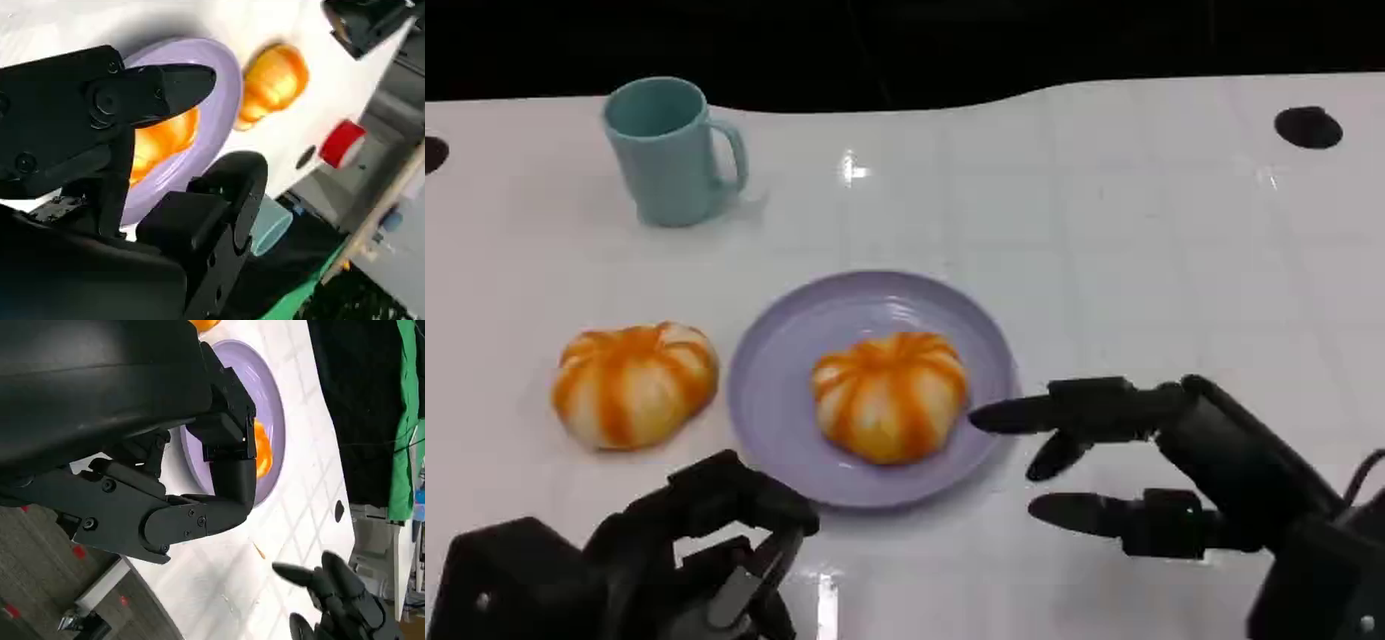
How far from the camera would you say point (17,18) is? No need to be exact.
~0.2 m
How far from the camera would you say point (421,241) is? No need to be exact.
~2.1 m
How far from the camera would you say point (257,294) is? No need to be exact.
~1.0 m
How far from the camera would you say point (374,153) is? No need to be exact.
~1.9 m
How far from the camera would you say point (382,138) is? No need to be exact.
~1.9 m
